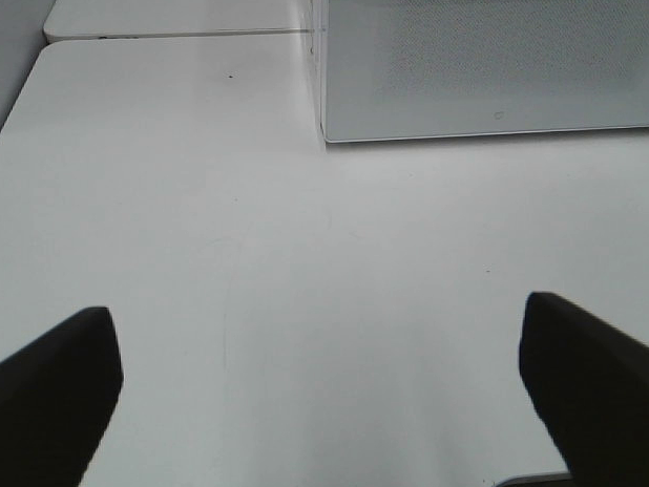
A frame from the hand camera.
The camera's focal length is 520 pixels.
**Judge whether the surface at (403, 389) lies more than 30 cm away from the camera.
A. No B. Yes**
B

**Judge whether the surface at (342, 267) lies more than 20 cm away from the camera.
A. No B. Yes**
B

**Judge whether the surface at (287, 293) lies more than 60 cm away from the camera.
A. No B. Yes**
A

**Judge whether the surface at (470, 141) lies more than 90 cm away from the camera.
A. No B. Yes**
A

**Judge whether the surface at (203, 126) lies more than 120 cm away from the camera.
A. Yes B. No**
B

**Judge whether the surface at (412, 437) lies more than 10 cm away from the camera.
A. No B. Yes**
B

